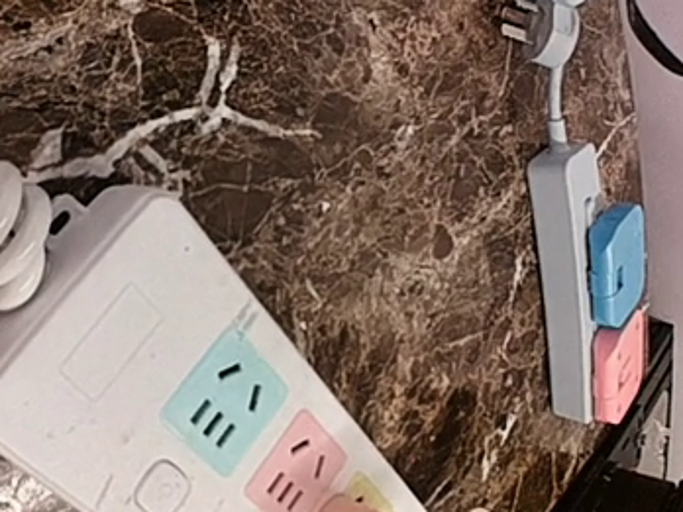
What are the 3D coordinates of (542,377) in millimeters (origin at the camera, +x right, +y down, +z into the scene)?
(127, 75, 405)

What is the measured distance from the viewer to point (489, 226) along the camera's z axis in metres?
0.339

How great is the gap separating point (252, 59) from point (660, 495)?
0.432 meters

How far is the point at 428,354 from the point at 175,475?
16.1cm

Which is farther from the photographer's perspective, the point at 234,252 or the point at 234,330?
the point at 234,252

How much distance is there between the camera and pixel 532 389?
396mm

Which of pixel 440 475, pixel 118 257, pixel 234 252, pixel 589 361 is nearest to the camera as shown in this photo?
pixel 118 257

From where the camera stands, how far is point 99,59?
17.9 cm

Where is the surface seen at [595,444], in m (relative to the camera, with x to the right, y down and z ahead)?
(0.204, 0.146, 0.496)

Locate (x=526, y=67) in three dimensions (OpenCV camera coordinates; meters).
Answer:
(0.105, -0.105, 0.359)

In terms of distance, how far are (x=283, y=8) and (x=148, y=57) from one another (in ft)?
0.197

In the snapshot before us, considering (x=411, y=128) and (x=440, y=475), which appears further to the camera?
(x=440, y=475)

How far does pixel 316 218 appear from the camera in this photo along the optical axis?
24.8 cm

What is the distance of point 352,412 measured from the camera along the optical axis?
273 millimetres

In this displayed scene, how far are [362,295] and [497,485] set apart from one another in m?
0.183

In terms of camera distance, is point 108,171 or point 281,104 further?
point 281,104

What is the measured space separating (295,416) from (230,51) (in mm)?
120

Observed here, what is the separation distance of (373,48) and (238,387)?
0.491ft

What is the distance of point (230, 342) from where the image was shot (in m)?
0.185

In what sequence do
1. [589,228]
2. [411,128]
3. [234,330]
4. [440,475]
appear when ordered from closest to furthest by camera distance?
[234,330] < [411,128] < [440,475] < [589,228]

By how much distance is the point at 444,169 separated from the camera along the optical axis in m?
0.306

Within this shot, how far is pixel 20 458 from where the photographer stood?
0.462ft

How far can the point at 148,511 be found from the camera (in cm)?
16.9
